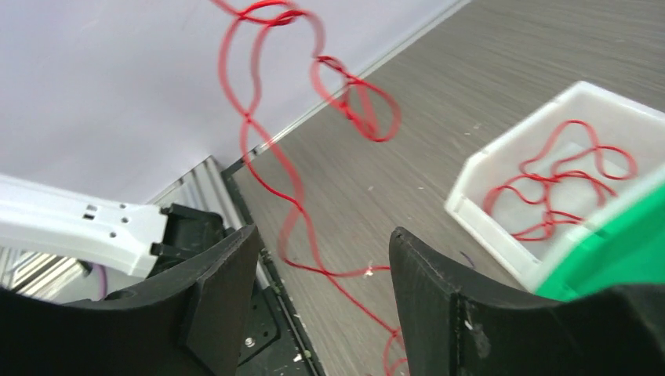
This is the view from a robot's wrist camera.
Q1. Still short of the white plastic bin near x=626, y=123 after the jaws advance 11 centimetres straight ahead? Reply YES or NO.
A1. YES.

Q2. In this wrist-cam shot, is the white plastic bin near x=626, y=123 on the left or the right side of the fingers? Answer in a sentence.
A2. In the photo, the white plastic bin near x=626, y=123 is found to the right of the gripper.

